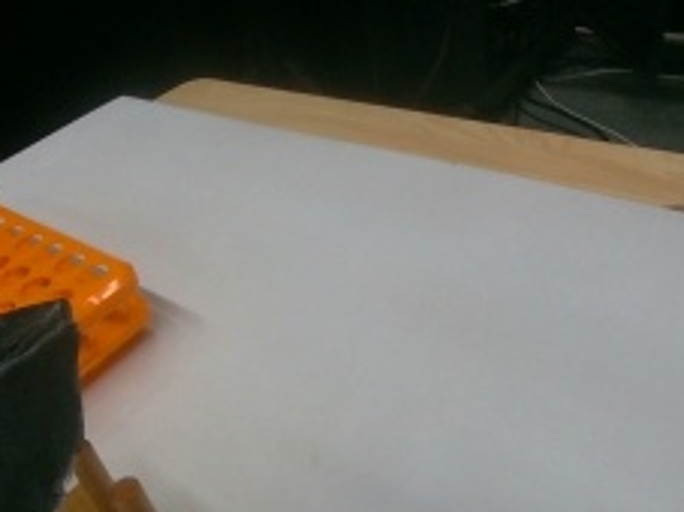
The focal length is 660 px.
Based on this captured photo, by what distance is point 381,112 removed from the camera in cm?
59.9

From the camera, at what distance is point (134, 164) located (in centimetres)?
55.7

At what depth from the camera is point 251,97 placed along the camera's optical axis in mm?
679

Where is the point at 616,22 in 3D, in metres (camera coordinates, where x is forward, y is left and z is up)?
(1.792, -0.735, 0.625)

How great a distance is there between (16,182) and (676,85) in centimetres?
179.9

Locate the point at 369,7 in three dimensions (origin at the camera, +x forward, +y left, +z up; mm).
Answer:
(1638, -67, 609)

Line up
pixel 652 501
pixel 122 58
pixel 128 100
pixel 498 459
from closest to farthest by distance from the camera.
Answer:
pixel 652 501
pixel 498 459
pixel 128 100
pixel 122 58

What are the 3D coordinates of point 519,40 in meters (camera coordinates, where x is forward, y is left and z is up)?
(1.872, -0.498, 0.603)

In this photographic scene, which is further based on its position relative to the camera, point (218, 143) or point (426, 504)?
point (218, 143)

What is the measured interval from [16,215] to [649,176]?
0.417 meters

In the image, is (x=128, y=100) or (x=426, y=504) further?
(x=128, y=100)

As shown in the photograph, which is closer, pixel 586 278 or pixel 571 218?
pixel 586 278

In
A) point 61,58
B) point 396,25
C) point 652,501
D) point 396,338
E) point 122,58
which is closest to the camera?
point 652,501

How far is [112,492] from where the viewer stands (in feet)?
0.668

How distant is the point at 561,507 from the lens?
247 millimetres

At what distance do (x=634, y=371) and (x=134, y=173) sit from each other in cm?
41.1

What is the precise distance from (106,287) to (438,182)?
23.0 centimetres

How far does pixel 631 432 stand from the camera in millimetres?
269

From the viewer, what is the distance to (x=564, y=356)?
30.9cm

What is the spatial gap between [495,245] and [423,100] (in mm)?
1380

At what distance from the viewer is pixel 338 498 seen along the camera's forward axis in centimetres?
26.7

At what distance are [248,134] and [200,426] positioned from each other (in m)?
0.315

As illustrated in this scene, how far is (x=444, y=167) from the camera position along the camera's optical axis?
46.5cm
